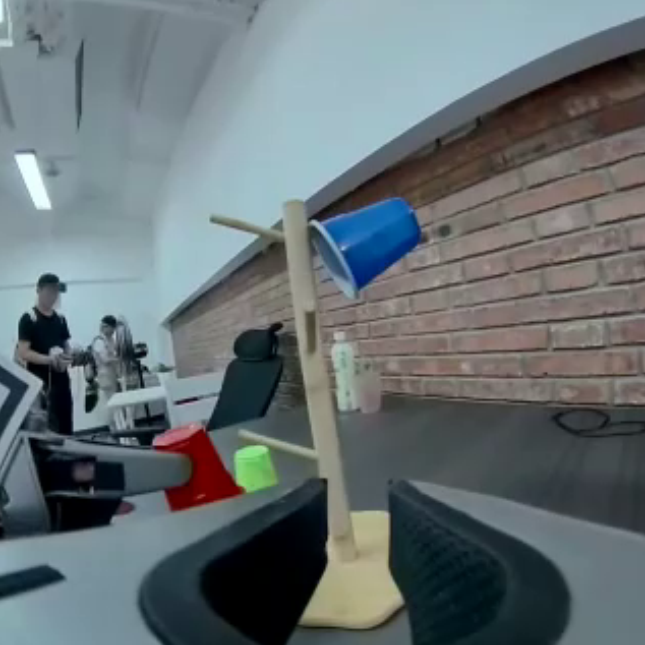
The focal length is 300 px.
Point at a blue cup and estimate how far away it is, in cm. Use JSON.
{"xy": [359, 243], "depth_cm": 23.3}
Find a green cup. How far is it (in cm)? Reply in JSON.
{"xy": [255, 471], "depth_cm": 37.9}
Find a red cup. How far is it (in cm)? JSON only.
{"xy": [210, 483], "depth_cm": 21.1}
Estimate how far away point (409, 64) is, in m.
0.608
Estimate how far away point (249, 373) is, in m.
1.324
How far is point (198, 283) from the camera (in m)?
2.119
